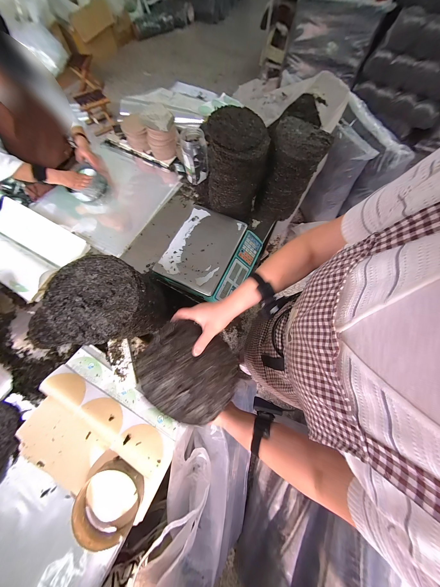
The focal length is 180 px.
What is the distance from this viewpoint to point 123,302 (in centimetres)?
43.1

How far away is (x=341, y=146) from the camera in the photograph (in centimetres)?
95.0

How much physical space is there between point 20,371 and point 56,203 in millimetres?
881

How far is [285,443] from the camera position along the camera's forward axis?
1.235 ft

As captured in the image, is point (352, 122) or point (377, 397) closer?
point (377, 397)

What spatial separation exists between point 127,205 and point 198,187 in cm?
40.0

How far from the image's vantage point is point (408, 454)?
0.151 metres

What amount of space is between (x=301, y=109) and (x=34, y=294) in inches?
62.44

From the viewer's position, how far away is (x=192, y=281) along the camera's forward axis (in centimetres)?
63.1

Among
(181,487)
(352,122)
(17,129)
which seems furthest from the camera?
(352,122)

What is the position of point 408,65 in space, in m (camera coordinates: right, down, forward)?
(1.604, -1.934, 1.571)

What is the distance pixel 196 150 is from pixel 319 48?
196.9 centimetres

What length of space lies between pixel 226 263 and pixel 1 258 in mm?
959

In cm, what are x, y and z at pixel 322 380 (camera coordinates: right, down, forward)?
(12.9, 10.9, 23.2)

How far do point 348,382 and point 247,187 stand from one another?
0.749 m

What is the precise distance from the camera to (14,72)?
2.344ft

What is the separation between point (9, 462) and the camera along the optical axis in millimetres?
600

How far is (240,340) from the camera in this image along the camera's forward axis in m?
1.350

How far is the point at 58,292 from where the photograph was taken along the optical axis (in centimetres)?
41.6

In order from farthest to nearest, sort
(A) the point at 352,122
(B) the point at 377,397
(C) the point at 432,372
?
(A) the point at 352,122 → (B) the point at 377,397 → (C) the point at 432,372

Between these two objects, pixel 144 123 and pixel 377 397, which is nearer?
pixel 377 397

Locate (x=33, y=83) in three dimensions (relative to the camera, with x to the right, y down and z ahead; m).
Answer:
(-0.765, -0.859, 0.756)

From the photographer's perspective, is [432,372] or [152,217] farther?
[152,217]
